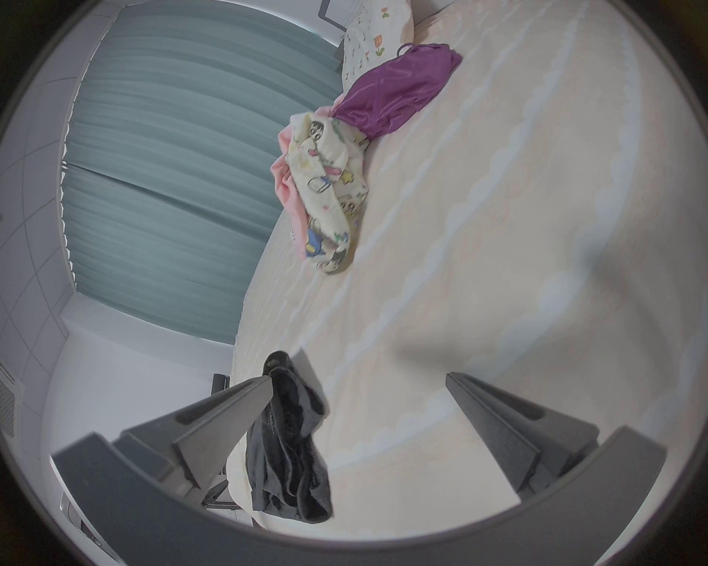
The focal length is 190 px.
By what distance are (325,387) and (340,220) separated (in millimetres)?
181

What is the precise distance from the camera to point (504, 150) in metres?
0.096

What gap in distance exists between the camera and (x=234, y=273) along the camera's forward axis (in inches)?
68.65

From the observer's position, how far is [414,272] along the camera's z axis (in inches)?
5.53

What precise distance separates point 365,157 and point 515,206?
0.913 ft

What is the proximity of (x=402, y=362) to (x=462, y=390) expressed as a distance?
55 mm

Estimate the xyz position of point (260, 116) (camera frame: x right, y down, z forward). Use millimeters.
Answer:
(-659, -1181, 1002)

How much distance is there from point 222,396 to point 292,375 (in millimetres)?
170

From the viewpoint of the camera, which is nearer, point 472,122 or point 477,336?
point 477,336

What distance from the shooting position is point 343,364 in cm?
17.6

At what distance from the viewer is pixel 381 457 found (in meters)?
0.106

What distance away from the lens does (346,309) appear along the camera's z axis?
19.9cm

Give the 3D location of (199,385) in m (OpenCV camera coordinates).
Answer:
(-1.882, 1.243, 1.762)

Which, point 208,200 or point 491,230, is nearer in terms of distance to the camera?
point 491,230

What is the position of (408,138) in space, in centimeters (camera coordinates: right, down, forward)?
(7.0, -18.4, 20.2)

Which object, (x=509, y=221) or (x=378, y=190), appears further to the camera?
(x=378, y=190)

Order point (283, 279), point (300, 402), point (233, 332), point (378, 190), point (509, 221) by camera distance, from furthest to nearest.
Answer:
point (233, 332) → point (283, 279) → point (378, 190) → point (300, 402) → point (509, 221)

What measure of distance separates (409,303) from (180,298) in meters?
2.524

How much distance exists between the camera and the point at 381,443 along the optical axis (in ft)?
0.365

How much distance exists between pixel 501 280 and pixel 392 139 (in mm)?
261

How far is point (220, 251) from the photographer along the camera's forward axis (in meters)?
1.555

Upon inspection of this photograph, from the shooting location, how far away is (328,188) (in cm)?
21.3

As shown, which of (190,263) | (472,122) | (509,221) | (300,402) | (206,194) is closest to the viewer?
(509,221)
